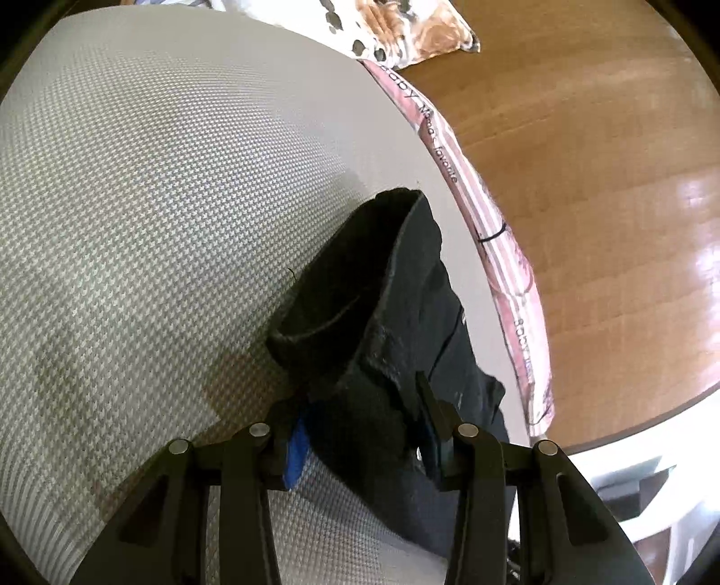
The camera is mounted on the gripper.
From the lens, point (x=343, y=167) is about 0.194 m away.
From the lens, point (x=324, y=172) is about 0.173 m away.
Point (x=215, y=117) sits 0.104 m from the camera.
